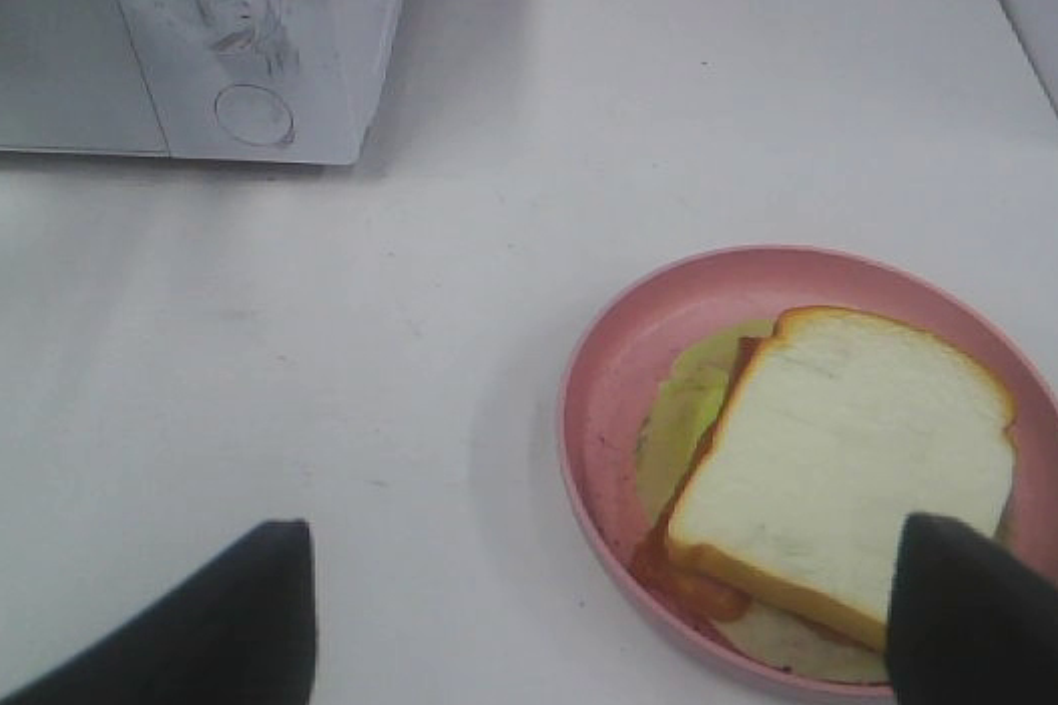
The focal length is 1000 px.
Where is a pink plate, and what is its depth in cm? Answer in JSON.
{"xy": [699, 296], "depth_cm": 46.0}
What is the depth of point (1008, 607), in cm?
9.4
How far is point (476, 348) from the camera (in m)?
0.457
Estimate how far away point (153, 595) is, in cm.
37.2
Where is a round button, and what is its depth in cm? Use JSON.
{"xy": [253, 115], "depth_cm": 48.6}
